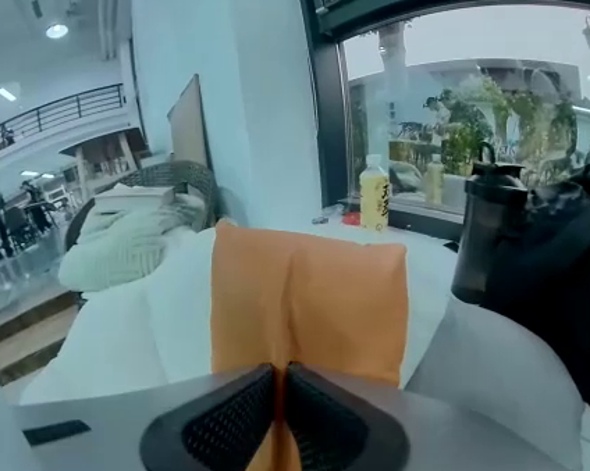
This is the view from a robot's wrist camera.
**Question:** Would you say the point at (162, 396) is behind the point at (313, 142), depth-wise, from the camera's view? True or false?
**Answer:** false

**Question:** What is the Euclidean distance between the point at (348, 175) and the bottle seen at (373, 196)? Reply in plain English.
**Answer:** Straight line: 356 millimeters.

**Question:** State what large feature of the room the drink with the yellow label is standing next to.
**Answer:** It is standing next to the window.

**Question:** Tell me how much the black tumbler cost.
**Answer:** Can't tell from the photo.

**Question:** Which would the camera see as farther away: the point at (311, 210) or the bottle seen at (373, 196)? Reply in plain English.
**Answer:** I'd go with the point at (311, 210).

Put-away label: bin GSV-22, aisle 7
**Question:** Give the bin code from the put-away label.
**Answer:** GSV-22

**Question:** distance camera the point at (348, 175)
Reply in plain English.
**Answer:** The camera is 754 millimeters from the point at (348, 175).

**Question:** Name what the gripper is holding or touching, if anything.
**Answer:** An orange cloth.

